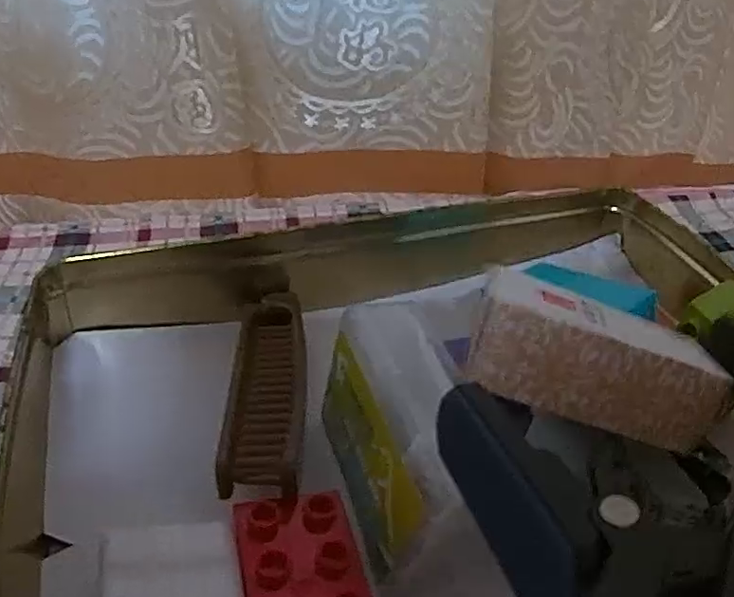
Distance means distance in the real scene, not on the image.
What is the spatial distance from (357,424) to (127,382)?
0.308 ft

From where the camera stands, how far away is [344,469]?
18.0 cm

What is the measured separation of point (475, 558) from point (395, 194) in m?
0.240

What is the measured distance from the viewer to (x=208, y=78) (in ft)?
0.948

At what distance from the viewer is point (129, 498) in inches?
6.68

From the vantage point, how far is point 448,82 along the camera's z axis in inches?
12.66

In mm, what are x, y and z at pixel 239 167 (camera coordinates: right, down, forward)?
(-74, -77, 330)

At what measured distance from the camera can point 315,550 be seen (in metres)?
0.147

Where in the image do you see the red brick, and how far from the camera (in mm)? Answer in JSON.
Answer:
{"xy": [321, 590], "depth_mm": 138}

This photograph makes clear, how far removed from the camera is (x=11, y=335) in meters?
0.232

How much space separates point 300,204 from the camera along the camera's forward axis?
0.343 metres

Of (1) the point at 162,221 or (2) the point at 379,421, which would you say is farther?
(1) the point at 162,221

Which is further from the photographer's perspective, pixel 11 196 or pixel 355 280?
pixel 11 196

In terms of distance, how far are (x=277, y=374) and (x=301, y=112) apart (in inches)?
7.24

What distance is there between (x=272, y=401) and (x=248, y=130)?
195 millimetres

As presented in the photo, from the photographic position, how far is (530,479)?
0.084m

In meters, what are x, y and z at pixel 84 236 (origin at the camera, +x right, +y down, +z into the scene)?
(-0.159, -0.034, 0.300)

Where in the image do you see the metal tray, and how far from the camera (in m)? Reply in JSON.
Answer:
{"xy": [13, 429], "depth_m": 0.141}
